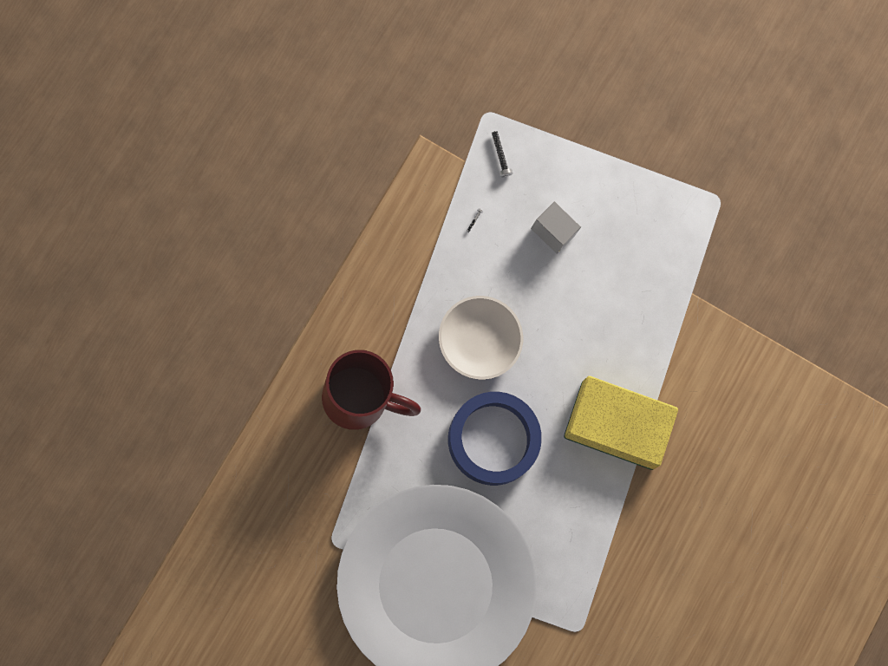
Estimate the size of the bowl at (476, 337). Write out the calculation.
Physical size ≈ 9.3 cm
Edges: (439, 337), (522, 337)
Apparent size = 522 − 439 = 83 px
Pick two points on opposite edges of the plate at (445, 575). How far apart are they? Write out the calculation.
Physical size ≈ 21.5 cm
Edges: (337, 575), (535, 575)
Apparent size = 535 − 337 = 198 px
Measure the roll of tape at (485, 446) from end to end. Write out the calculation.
Physical size ≈ 10.4 cm
Edges: (461, 471), (527, 405)
Apparent size = √((527 − 461)² + (471 − 405)²) = 93 px
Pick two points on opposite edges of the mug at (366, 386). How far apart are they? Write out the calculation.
Physical size ≈ 7.9 cm
Edges: (357, 350), (375, 421)
Apparent size = √((375 − 357)² + (421 − 350)²) = 73 px
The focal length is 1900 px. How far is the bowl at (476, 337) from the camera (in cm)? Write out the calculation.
Depth = focal length × physical size ÷ apparent size = 1900 × 9.3 ÷ 83 = 212.9 cm
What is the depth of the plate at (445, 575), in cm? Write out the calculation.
Depth = focal length × physical size ÷ apparent size = 1900 × 21.5 ÷ 198 = 206.3 cm
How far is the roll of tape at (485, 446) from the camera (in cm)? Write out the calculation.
Depth = focal length × physical size ÷ apparent size = 1900 × 10.4 ÷ 93 = 212.5 cm
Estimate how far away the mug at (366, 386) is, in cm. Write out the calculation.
Depth = focal length × physical size ÷ apparent size = 1900 × 7.9 ÷ 73 = 205.6 cm
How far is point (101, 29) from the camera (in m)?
3.09
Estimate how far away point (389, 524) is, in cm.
207.4
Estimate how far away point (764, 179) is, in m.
3.16
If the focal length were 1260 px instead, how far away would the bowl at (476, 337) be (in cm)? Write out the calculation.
Depth = focal length × physical size ÷ apparent size = 1260 × 9.3 ÷ 83 = 141.2 cm
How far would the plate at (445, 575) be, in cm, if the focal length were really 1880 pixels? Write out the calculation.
Depth = focal length × physical size ÷ apparent size = 1880 × 21.5 ÷ 198 = 204.1 cm
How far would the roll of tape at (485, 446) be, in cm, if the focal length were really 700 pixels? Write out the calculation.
Depth = focal length × physical size ÷ apparent size = 700 × 10.4 ÷ 93 = 78.3 cm
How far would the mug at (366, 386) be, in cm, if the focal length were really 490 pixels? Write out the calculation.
Depth = focal length × physical size ÷ apparent size = 490 × 7.9 ÷ 73 = 53.0 cm
